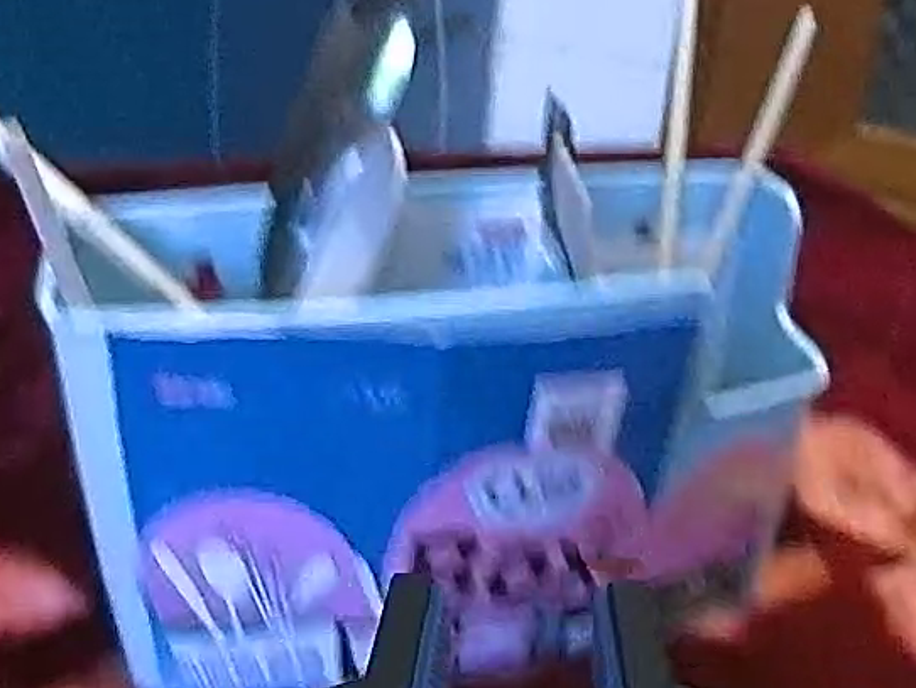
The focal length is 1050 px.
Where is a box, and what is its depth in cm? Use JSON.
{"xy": [529, 435], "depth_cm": 22.1}
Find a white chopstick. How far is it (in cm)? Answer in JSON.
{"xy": [68, 198], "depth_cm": 23.5}
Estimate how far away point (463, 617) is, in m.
0.252
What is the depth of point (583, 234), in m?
0.244
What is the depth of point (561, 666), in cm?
27.0
